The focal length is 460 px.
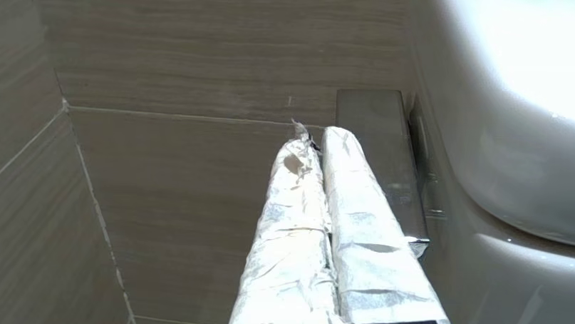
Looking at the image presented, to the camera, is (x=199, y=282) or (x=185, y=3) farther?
(x=199, y=282)

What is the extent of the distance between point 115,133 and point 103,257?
16.9 centimetres

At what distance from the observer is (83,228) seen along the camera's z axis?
0.46 metres

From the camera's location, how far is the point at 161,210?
44.4 centimetres

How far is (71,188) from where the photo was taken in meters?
0.43

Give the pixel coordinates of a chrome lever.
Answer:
(380, 151)

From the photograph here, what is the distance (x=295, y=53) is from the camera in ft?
1.14

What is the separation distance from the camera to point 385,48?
341mm

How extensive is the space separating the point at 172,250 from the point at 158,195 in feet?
0.25

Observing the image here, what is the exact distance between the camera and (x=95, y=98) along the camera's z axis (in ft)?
1.22

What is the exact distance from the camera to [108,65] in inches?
13.95

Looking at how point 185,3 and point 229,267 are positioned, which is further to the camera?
point 229,267

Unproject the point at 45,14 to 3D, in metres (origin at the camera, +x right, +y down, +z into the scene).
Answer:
(-0.177, -0.107, 0.331)

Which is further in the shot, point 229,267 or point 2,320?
point 229,267

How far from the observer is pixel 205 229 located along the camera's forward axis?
0.46m

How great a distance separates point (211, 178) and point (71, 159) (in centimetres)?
12.8

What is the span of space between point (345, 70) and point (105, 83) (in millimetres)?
191

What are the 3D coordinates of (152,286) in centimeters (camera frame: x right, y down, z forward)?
(-15.4, 14.2, 51.6)
